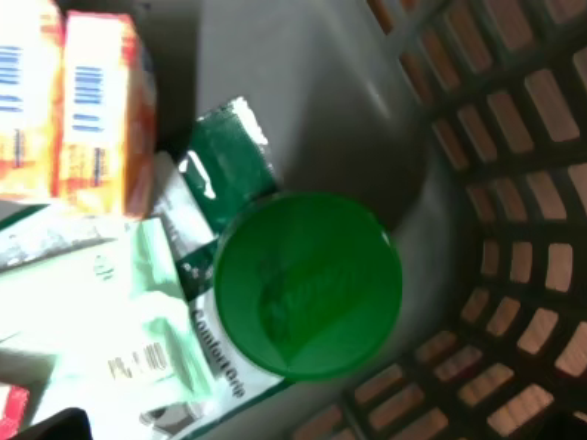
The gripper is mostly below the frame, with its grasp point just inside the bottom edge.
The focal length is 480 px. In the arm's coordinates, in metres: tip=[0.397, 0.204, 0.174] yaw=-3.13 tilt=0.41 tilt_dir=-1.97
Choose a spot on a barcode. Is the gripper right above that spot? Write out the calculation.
Barcode: at (145, 362)
Spot straight below the gripper: (274, 351)
Gap right in the image ≈ -0.051 m
Gap up in the image ≈ -0.019 m
Image right, in the arm's axes = (cos(yaw), sin(yaw)) = (cos(-3.13), sin(-3.13)) = (-1.000, -0.012)
Image up, in the arm's axes = (-sin(yaw), cos(yaw)) = (0.012, -1.000)
Move = gap right × image right + gap up × image up = -0.051 × (-1.000, -0.012) + (-0.019) × (0.012, -1.000) = (0.051, 0.020) m
Goal = tip + move = (0.397, 0.204) + (0.051, 0.020) = (0.448, 0.224) m
Distance to move = √(0.051² + 0.020²) = 0.055 m
Lined up (within 0.02 m)? 0.055 ≥ 0.02, so no
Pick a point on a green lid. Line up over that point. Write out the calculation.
Green lid: at (309, 272)
Spot straight below the gripper: (274, 351)
Gap right in the image ≈ 0.011 m
Gap up in the image ≈ 0.027 m
Image right, in the arm's axes = (cos(yaw), sin(yaw)) = (cos(-3.13), sin(-3.13)) = (-1.000, -0.012)
Image up, in the arm's axes = (-sin(yaw), cos(yaw)) = (0.012, -1.000)
Move = gap right × image right + gap up × image up = 0.011 × (-1.000, -0.012) + 0.027 × (0.012, -1.000) = (-0.011, -0.027) m
Goal = tip + move = (0.397, 0.204) + (-0.011, -0.027) = (0.386, 0.177) m
Distance to move = √((-0.011)² + (-0.027)²) = 0.029 m
Lined up before the move (within 0.02 m)? 0.029 ≥ 0.02, so no
